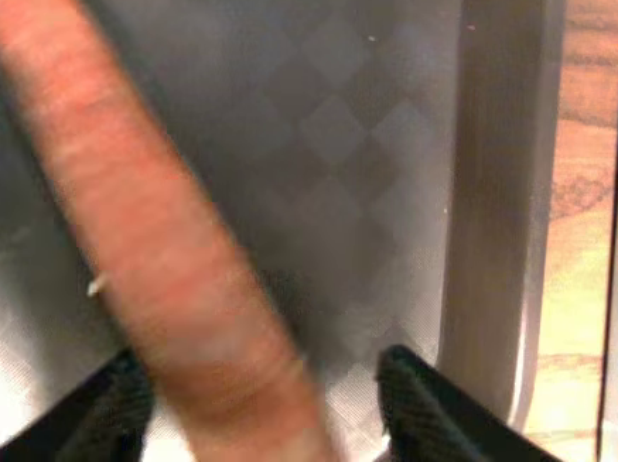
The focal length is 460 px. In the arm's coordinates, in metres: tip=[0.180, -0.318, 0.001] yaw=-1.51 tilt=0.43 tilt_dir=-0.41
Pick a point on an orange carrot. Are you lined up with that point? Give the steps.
Orange carrot: at (146, 222)
Spot straight below the gripper: (256, 370)
Offset right in the picture ≈ -0.021 m
Offset up in the picture ≈ 0.033 m
Picture right, in the arm's axes = (cos(yaw), sin(yaw)) = (cos(-1.51), sin(-1.51)) = (0.061, -0.998)
Picture up, in the arm's axes = (-sin(yaw), cos(yaw)) = (0.998, 0.061)
Move = offset right · picture right + offset up · picture up = -0.021 · (0.061, -0.998) + 0.033 · (0.998, 0.061) = (0.032, 0.023) m
Target = tip + move = (0.180, -0.318) + (0.032, 0.023) = (0.212, -0.295) m
Distance to move = √(0.032² + 0.023²) = 0.039 m
Lined up (within 0.02 m)? 0.039 ≥ 0.02, so no
